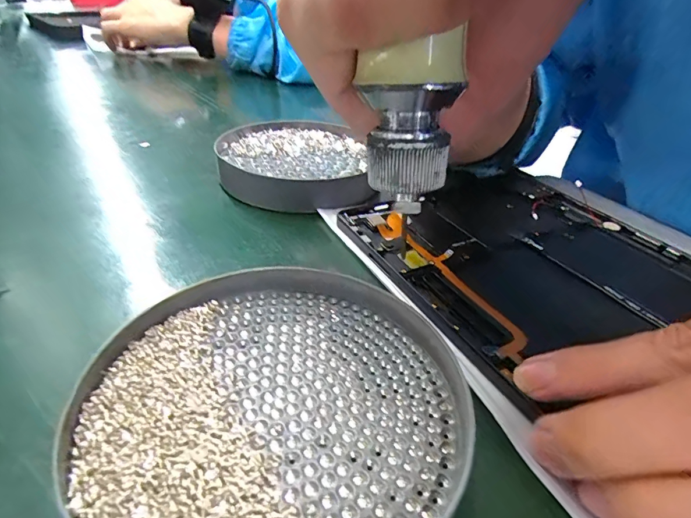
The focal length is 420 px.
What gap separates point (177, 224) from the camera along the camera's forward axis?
0.770 ft

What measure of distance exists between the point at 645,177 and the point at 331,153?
20.2cm

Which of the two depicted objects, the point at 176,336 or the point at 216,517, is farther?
the point at 176,336

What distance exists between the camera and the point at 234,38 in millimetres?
549

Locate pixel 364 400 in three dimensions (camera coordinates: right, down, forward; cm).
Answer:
(0.6, 4.6, 13.6)

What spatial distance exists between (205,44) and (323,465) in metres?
0.608

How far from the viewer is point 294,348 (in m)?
0.152

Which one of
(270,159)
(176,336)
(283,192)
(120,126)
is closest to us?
(176,336)

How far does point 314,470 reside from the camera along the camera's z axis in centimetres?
11.6

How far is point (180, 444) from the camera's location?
0.115 metres

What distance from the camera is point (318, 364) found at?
0.484 feet

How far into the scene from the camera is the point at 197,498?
0.341 feet

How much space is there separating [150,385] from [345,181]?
0.160 metres

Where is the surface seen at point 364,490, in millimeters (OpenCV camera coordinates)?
(5, 62, 112)

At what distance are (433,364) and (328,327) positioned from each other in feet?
0.136

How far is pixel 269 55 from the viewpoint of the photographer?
53.4 centimetres

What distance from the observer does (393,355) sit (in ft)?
0.503

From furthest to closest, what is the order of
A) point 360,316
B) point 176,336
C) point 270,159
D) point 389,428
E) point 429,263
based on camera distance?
point 270,159
point 429,263
point 360,316
point 176,336
point 389,428

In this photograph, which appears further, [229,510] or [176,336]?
[176,336]

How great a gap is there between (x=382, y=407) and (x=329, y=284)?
0.190 feet

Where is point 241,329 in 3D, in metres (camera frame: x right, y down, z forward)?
(-0.039, 0.027, 0.158)

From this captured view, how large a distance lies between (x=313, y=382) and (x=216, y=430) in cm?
3.4

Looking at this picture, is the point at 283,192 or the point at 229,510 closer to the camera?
the point at 229,510
